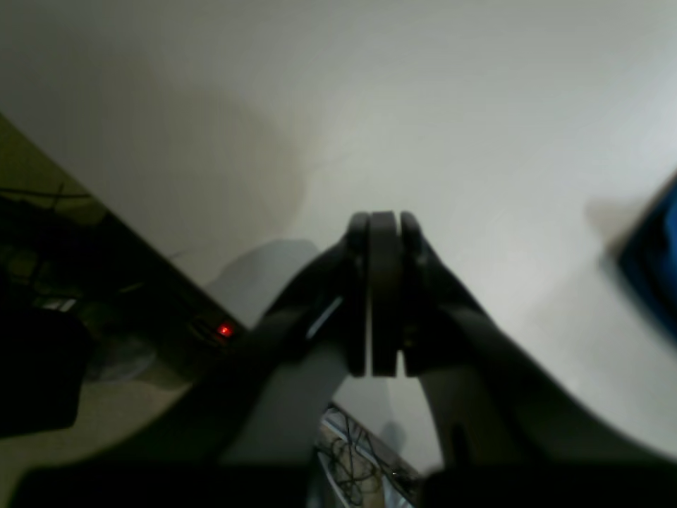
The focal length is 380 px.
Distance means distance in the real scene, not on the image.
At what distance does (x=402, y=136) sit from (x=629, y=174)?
111mm

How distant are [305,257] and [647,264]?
15.5 cm

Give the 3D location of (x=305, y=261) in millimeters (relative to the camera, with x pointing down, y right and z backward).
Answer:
(3, -13, -157)

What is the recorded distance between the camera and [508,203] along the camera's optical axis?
0.164 metres

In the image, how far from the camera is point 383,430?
0.474 ft

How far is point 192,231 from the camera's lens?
0.519 feet

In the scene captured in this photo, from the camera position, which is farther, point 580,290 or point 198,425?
point 580,290

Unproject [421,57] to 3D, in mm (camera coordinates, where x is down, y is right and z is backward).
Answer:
(-92, 39, -177)

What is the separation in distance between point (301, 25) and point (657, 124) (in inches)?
7.06

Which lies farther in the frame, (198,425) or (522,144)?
(522,144)

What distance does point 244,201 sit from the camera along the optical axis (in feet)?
0.529

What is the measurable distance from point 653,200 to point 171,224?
0.215 meters

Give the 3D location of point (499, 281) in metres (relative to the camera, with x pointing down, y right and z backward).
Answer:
(0.012, 0.069, -0.158)

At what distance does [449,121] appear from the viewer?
0.561 ft

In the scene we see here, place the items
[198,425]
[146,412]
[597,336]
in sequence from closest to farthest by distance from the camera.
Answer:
[198,425]
[597,336]
[146,412]

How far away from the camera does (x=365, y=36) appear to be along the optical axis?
0.584 ft

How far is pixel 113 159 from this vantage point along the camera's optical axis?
164 mm

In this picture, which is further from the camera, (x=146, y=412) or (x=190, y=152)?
(x=146, y=412)

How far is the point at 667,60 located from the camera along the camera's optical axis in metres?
0.180

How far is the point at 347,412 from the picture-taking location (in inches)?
5.75

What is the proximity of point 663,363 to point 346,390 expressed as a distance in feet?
0.463

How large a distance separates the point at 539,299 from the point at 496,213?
4.2 centimetres

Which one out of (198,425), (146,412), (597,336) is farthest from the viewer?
(146,412)
